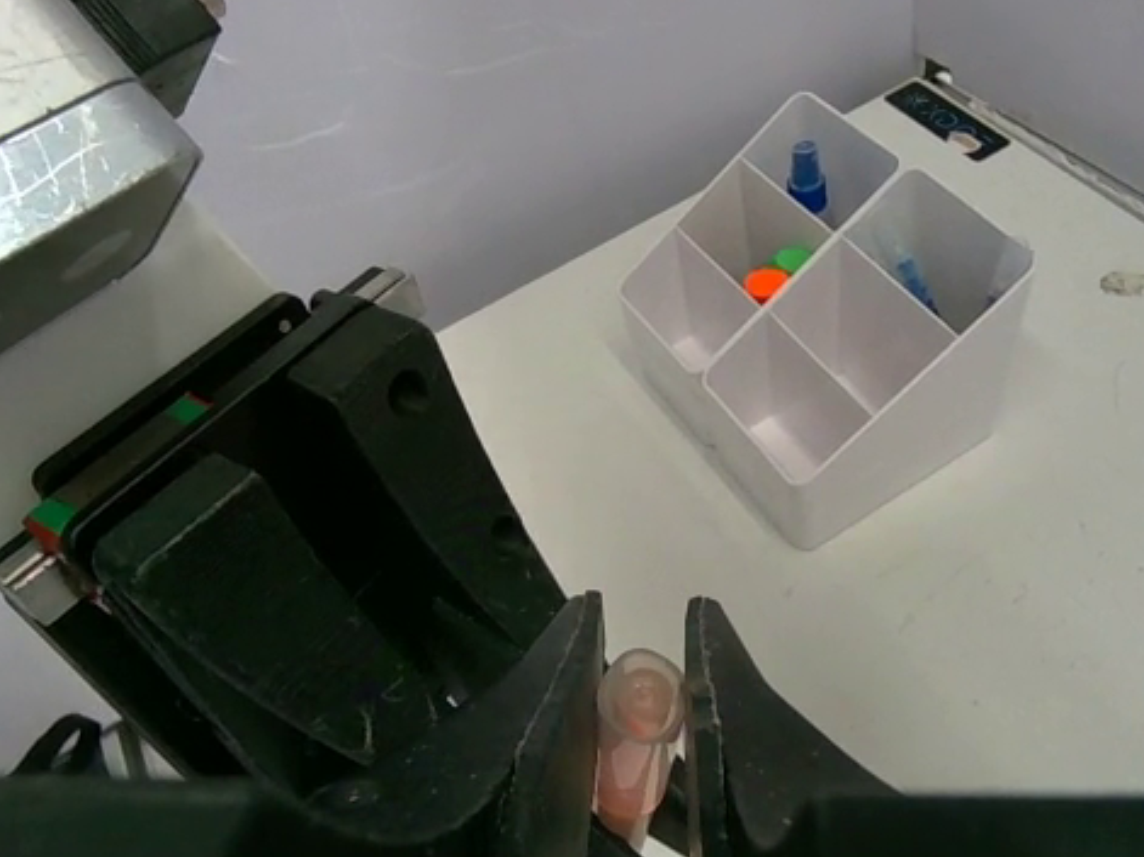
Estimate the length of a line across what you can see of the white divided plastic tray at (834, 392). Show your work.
True size ≈ 21.5 cm
Edges: (700, 200), (967, 451)
Size in the image = sqrt((967 - 700)^2 + (451 - 200)^2) = 366 px
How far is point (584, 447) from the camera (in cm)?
59.9
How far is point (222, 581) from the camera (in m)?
0.129
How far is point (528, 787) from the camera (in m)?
0.077
